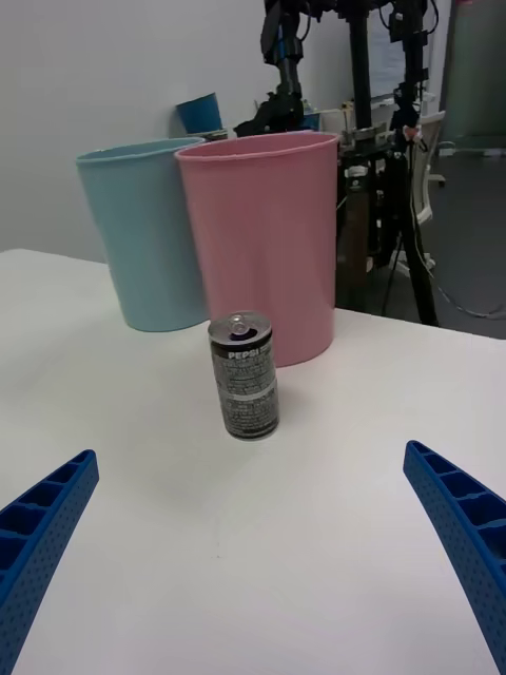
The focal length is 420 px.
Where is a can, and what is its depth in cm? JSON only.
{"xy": [242, 377], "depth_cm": 33.1}
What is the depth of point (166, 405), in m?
0.424
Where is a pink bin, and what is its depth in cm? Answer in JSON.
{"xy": [263, 244], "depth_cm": 38.6}
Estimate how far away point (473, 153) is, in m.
5.767
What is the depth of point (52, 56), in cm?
145.8
